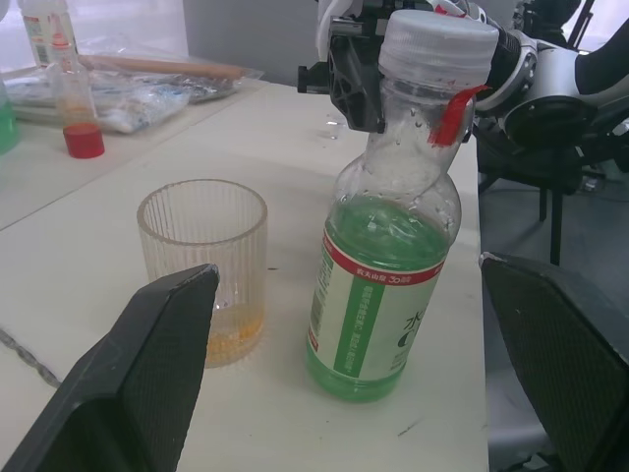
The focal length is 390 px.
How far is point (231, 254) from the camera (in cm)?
20.0
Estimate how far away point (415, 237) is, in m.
0.169
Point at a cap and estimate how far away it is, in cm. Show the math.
Position in the image: (430, 48)
Edge pixels: (384, 40), (490, 60)
Apparent span = √((490 - 384)² + (60 - 40)²) = 108 px
True span ≈ 3.8 cm
Distance from the camera = focal length · true span / apparent span = 390 · 3.8 / 108 = 13.7 cm
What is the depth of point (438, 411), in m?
0.216
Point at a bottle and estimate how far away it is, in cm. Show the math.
Position in the image: (394, 218)
Edge pixels: (335, 190), (459, 224)
Apparent span = √((459 - 335)² + (224 - 190)²) = 129 px
True span ≈ 5.9 cm
Distance from the camera = focal length · true span / apparent span = 390 · 5.9 / 129 = 17.8 cm
